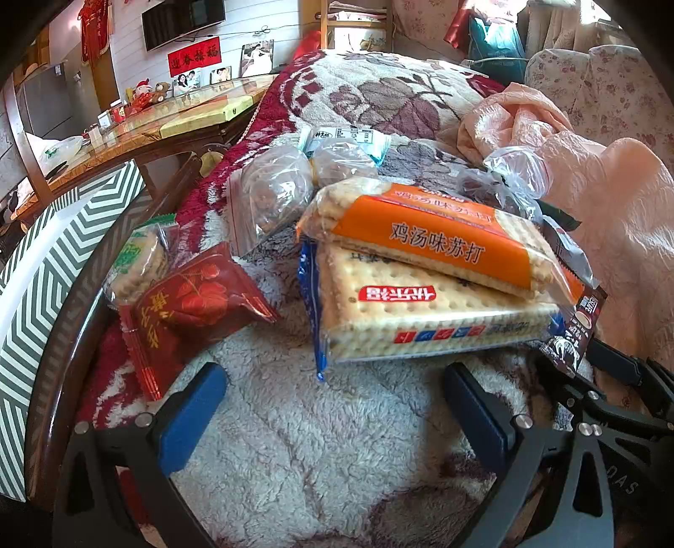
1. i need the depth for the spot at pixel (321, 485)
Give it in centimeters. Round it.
approx. 8 cm
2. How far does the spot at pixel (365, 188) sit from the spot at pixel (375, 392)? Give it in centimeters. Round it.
approx. 9 cm
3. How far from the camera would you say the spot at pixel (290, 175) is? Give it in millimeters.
approx. 146 mm
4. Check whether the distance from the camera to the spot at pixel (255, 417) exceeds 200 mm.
no
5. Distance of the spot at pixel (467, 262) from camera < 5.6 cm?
no
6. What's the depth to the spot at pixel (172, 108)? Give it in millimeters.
approx. 553 mm
